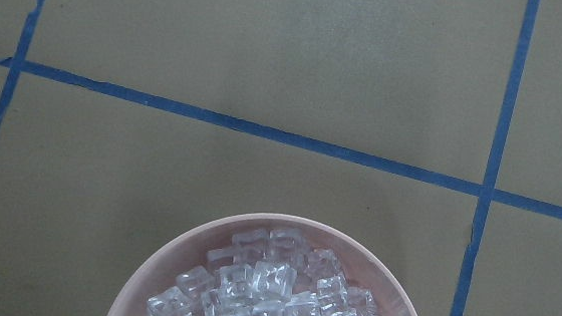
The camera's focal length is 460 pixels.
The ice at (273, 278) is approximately 1 in in width.
